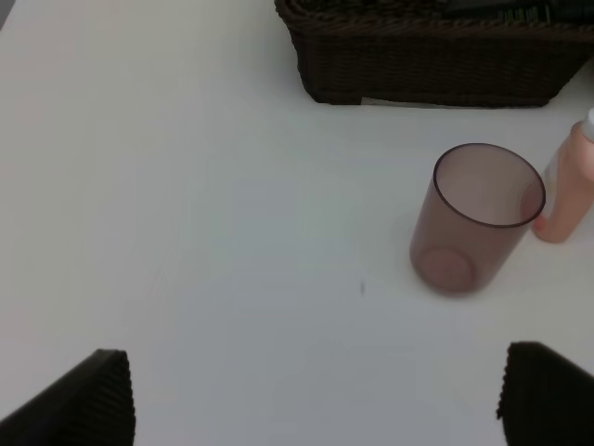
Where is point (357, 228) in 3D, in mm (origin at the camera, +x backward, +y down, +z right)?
(-473, 8, 52)

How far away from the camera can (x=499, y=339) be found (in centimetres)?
41.5

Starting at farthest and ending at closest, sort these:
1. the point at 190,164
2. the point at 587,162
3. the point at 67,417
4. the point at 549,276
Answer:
the point at 190,164, the point at 549,276, the point at 587,162, the point at 67,417

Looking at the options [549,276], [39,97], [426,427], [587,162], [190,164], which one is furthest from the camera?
[39,97]

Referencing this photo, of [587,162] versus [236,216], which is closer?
[587,162]

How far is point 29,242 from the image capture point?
1.474 feet

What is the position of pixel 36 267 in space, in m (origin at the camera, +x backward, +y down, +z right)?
(-0.436, 0.037, -0.198)

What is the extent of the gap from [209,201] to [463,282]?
0.714ft

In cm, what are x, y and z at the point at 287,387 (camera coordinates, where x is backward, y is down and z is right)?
(-38.5, 11.5, -0.6)

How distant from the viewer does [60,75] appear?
0.575 metres

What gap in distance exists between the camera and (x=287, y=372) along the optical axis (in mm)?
392

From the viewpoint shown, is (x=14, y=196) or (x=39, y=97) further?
(x=39, y=97)

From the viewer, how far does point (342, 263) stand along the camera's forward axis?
450mm

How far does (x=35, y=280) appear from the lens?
0.429 m

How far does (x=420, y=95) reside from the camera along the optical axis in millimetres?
543

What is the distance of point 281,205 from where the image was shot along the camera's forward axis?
1.588 ft

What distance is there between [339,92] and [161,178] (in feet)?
0.613

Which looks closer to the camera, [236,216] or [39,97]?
[236,216]

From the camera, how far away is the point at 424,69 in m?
0.509

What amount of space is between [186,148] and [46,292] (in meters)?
0.176

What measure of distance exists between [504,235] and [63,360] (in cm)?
30.5

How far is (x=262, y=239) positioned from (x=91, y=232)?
0.137 meters

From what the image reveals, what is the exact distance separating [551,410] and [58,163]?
48.1cm
